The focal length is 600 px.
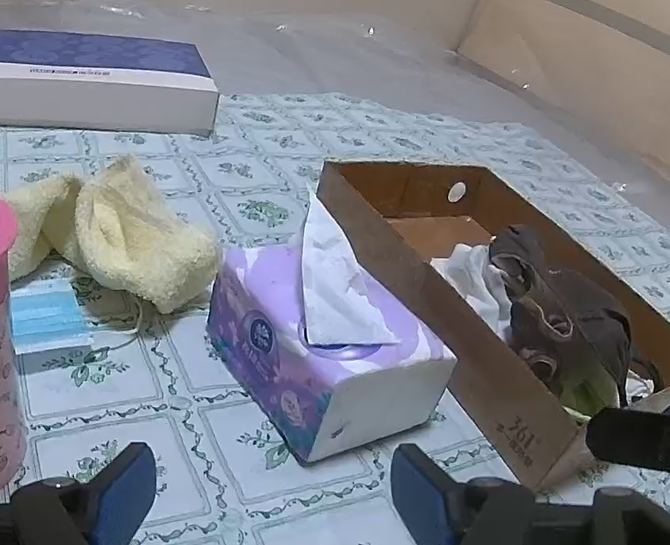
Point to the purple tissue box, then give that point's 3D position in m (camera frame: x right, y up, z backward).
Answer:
(324, 357), at (-0.005, -0.044, -0.308)

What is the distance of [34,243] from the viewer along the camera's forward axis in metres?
0.38

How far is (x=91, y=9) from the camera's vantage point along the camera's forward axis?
3.869 ft

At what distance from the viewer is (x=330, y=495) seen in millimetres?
311

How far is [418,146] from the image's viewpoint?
846mm

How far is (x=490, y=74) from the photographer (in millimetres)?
1686

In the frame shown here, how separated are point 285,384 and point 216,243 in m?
0.13

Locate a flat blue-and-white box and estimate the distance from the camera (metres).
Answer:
[77,81], 0.600 metres

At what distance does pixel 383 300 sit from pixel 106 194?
0.25 meters

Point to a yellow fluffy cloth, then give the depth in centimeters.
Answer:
(125, 237), 40.0 centimeters

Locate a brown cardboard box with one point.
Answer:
[419,252]

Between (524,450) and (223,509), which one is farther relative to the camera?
(524,450)

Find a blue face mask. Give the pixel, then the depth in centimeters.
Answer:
(45, 324), 35.8 centimeters

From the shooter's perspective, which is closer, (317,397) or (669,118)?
(317,397)

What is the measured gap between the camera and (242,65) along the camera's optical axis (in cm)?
98.3

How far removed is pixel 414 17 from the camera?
5.700 ft

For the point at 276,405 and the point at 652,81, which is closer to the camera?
the point at 276,405

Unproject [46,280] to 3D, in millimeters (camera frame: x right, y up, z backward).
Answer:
(-209, -4, -397)

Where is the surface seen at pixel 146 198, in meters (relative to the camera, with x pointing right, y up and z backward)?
(-0.151, 0.061, -0.460)

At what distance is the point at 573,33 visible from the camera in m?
1.51

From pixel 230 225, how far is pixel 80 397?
0.24 metres

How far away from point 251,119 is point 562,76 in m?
1.15
